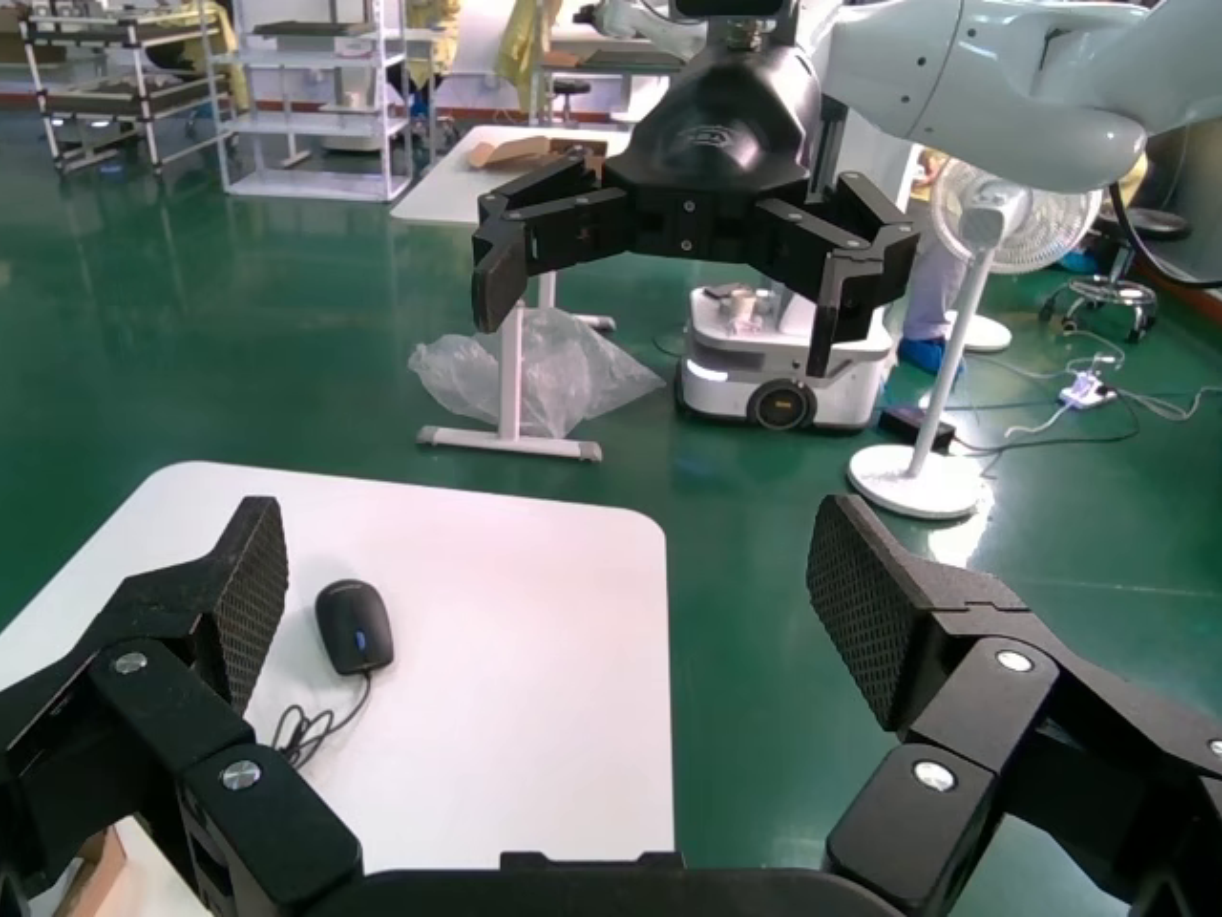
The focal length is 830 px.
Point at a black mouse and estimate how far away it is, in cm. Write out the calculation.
Location: (354, 623)
Edges: (321, 635), (388, 619)
Size in the image = √((388 − 321)² + (635 − 619)²) = 69 px
Actual size ≈ 5.2 cm
Distance = focal length × actual size / size in the image = 830 × 5.2 / 69 = 62.6 cm
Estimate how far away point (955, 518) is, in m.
1.576
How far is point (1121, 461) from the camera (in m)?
1.788
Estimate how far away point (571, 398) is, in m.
1.801
